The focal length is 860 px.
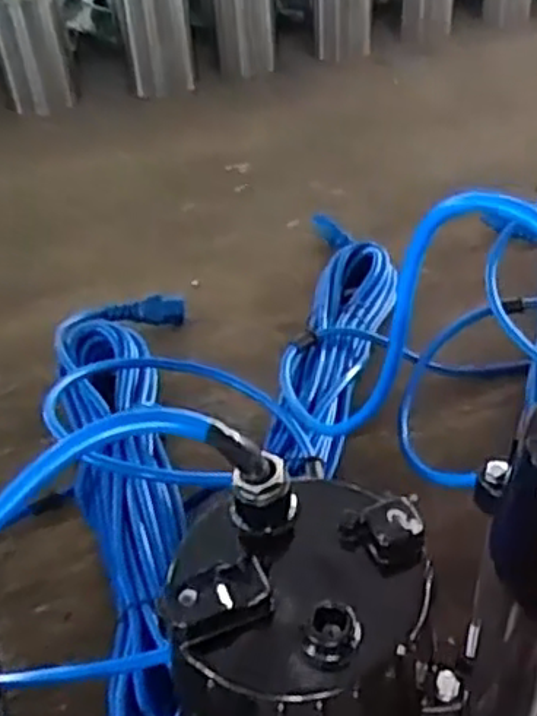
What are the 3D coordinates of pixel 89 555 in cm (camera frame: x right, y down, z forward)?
(-11.4, 12.7, 56.2)

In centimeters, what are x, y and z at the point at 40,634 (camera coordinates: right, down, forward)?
(-14.1, 17.2, 54.5)

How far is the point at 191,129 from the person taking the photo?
3.438ft

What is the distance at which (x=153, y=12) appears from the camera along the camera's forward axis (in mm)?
1039

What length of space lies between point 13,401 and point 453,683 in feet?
1.585

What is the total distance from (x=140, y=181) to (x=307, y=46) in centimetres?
45.3

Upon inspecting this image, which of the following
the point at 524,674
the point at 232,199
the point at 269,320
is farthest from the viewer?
the point at 232,199

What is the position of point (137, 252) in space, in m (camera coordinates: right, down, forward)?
(-0.126, -0.103, 0.861)

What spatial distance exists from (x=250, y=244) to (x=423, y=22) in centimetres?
54.4

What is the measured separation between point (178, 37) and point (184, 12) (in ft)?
0.098

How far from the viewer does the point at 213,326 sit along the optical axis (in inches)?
30.66

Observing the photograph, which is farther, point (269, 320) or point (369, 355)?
point (269, 320)

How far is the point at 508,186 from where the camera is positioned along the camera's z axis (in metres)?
0.965

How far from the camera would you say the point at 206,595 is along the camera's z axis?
0.865 ft

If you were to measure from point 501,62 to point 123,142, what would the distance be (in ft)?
1.681

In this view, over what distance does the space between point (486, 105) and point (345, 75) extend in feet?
0.606

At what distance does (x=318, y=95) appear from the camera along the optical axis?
3.542 ft

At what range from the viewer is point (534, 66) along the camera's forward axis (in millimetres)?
1124

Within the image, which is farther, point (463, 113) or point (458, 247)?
point (463, 113)

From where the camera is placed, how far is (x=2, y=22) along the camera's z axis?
1.005 metres

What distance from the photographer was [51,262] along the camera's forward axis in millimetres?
865

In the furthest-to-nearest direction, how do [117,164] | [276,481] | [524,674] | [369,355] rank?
[117,164] → [369,355] → [524,674] → [276,481]

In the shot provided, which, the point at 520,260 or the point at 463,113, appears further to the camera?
the point at 463,113
